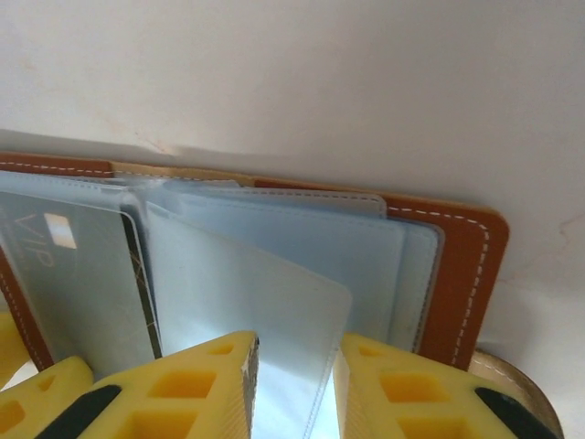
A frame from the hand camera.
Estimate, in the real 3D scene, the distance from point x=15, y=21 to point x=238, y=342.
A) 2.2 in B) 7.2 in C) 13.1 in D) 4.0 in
D)
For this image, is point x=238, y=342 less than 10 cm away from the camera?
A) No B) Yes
B)
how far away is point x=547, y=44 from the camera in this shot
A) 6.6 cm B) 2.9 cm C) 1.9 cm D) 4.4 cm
A)
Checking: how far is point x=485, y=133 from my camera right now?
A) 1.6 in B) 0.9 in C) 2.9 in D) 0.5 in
C)
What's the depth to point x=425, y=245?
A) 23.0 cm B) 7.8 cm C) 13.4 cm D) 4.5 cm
B)
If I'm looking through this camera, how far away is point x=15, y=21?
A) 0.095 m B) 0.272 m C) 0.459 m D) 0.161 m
A)
